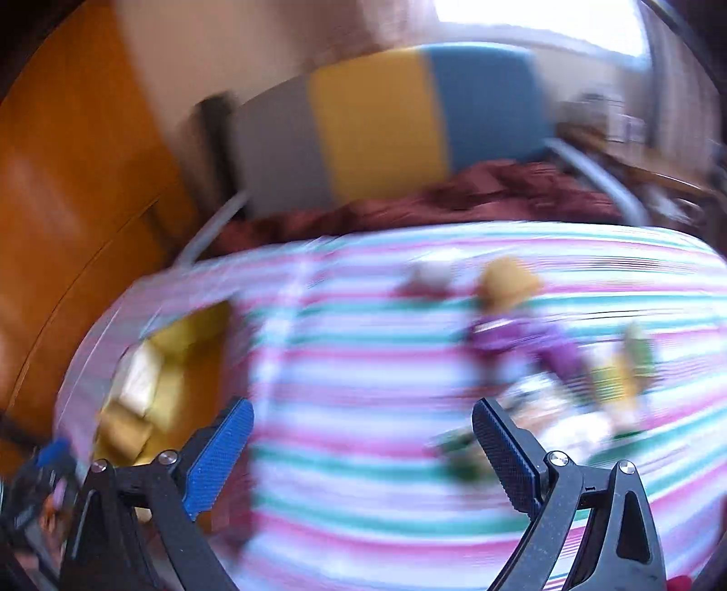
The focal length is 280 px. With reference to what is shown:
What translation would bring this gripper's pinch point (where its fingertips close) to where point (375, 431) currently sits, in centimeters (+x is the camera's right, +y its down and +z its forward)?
(1.1, 6.1, 9.8)

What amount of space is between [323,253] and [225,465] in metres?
0.385

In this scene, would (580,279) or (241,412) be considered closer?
(241,412)

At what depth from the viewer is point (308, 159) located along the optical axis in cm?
83.6

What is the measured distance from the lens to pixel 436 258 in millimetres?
307

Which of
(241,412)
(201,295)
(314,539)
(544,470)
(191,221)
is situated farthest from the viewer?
(191,221)

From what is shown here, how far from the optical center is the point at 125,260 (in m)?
0.854

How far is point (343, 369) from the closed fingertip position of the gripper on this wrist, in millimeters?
150

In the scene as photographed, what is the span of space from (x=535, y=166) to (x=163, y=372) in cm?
88.2

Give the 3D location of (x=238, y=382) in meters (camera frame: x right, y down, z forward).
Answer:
(-0.121, 0.063, 0.251)

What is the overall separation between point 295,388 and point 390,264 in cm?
20.5

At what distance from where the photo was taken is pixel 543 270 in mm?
298

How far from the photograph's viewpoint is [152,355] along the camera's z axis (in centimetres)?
35.4

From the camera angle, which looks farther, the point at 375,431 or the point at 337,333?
the point at 337,333

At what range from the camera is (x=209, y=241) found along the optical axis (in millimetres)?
800

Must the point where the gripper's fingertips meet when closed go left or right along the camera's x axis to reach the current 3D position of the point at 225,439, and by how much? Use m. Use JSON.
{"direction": "left", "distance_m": 0.049}

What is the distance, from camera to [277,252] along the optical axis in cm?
47.7

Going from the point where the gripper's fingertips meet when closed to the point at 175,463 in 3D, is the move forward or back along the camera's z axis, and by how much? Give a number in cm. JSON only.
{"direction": "back", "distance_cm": 6.9}

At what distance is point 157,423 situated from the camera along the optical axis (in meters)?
0.289

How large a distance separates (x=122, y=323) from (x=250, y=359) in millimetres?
564

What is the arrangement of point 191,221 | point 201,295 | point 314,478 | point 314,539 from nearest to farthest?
point 314,539, point 314,478, point 201,295, point 191,221

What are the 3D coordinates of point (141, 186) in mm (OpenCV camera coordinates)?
(-1032, -617, 891)

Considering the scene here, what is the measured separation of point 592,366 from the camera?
0.621 feet

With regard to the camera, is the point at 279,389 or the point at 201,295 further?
the point at 201,295

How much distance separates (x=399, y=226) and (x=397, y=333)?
21.9cm

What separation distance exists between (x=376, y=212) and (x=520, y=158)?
2.127 ft

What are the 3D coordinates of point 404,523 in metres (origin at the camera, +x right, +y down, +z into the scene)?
(0.032, 0.155, 0.167)
